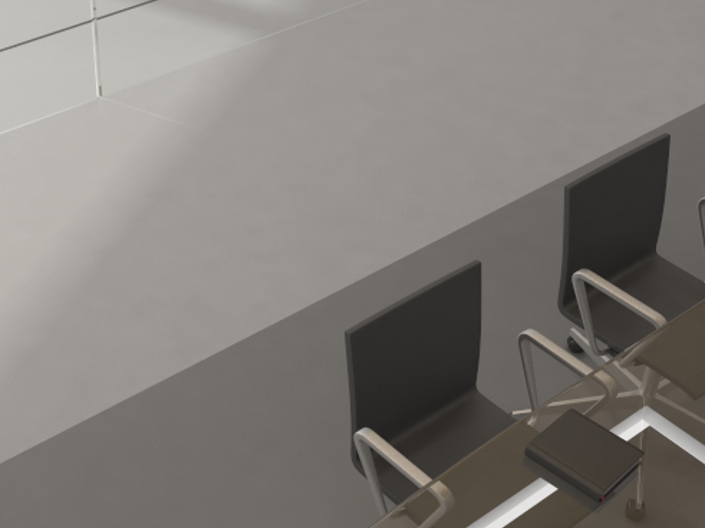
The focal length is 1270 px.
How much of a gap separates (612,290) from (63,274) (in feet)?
6.09

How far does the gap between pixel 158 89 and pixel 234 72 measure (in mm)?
342

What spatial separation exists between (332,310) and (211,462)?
76 cm

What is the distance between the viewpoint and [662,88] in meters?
5.36

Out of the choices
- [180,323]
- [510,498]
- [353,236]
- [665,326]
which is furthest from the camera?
[353,236]

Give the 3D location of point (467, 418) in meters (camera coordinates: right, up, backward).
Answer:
(0.28, -0.38, -3.15)

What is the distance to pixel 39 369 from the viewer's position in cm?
381

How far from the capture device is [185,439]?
11.8 ft

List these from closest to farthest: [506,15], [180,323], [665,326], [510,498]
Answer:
[510,498] → [665,326] → [180,323] → [506,15]

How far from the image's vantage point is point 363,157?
4831 mm

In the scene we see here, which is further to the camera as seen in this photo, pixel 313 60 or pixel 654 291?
pixel 313 60

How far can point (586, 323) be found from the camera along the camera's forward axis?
3.35 m

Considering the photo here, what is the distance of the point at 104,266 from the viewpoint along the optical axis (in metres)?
4.22

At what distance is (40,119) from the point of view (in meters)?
4.91

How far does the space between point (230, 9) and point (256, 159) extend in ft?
2.87

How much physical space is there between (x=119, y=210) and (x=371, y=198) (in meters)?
0.90

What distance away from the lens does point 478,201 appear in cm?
464

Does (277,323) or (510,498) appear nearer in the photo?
(510,498)

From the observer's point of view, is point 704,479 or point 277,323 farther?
point 277,323

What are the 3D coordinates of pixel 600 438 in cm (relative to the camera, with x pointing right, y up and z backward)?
(51, -36, -266)

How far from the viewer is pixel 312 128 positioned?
4973 mm

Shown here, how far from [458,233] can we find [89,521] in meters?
1.74

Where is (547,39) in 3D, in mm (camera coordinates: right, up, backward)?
(852, 984, -5653)
